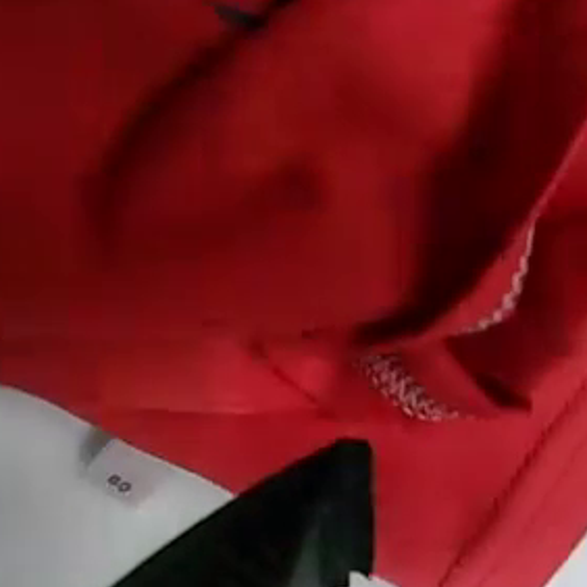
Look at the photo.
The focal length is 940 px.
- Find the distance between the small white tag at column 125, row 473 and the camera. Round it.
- 19cm
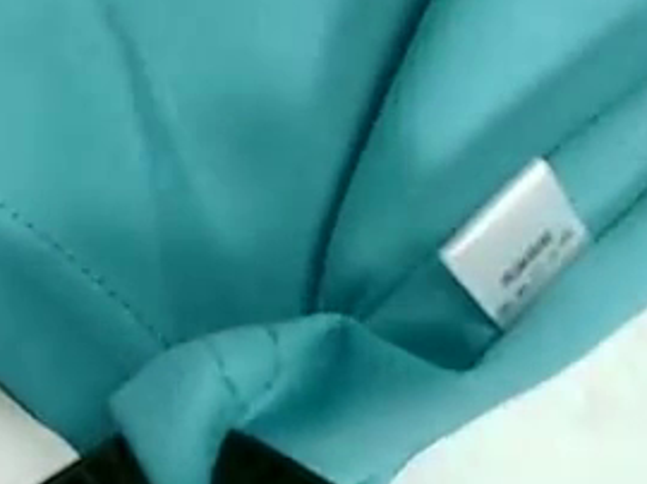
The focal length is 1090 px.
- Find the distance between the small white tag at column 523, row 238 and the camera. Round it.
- 15cm
